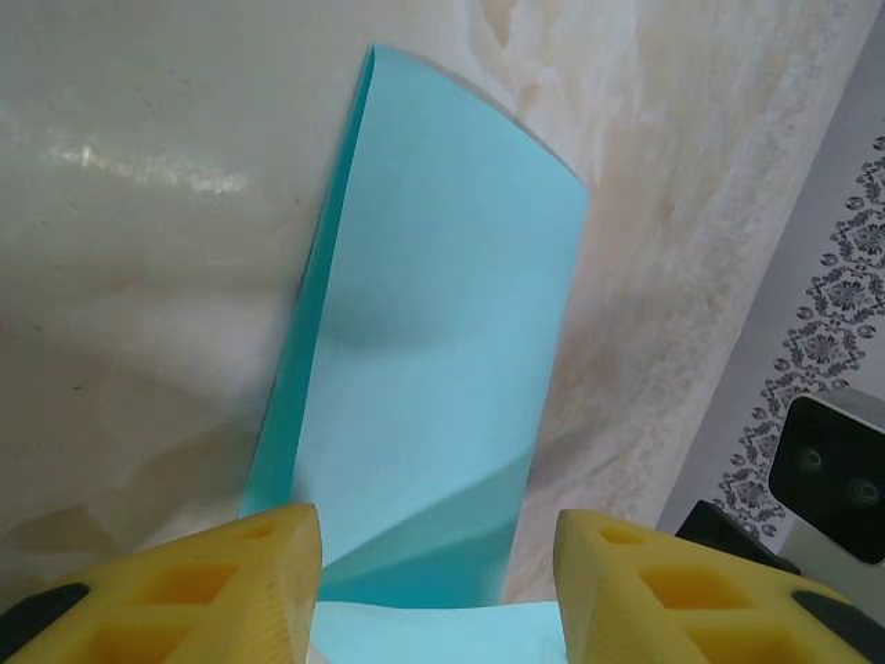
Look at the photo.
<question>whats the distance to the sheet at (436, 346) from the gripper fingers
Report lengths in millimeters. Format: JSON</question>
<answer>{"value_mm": 48}</answer>
